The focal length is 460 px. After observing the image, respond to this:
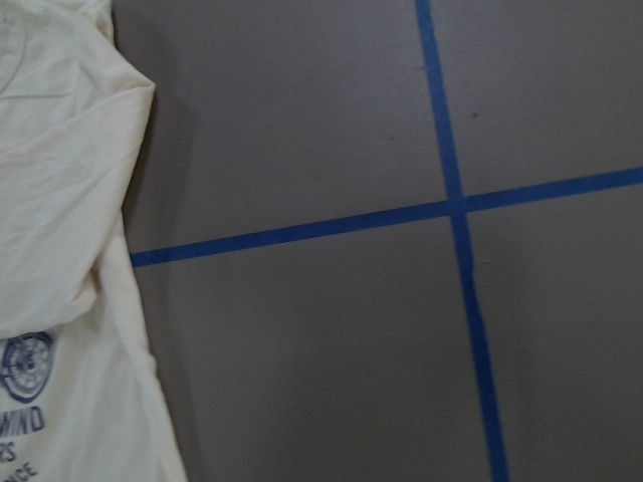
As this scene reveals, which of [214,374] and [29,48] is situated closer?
[214,374]

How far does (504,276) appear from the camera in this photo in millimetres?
284

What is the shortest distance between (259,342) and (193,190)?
114mm

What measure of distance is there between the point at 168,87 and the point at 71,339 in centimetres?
19.0

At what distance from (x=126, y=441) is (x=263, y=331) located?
0.116 meters

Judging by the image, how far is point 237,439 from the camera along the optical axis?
0.295 meters

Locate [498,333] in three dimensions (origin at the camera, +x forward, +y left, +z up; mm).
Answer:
(280, -106, -57)

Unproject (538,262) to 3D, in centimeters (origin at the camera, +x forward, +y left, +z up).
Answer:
(28.3, -13.1, -1.4)

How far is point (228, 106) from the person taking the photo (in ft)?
1.070

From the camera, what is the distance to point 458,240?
291 mm

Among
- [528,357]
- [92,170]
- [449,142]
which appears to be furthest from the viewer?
[92,170]

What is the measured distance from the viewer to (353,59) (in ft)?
1.039

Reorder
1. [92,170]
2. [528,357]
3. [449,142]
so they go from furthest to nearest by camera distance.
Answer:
1. [92,170]
2. [449,142]
3. [528,357]

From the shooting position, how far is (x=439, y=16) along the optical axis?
312mm

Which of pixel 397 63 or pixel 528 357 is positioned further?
pixel 397 63

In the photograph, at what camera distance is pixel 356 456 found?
28.3 cm

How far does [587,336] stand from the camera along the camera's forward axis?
10.76 inches

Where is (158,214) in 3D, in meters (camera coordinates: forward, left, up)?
(0.324, 0.115, 0.018)

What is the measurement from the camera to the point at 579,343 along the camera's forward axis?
0.896ft

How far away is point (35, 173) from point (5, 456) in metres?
0.197

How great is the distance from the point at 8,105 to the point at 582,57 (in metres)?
0.411

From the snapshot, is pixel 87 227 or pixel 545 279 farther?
pixel 87 227

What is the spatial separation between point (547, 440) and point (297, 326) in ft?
0.528
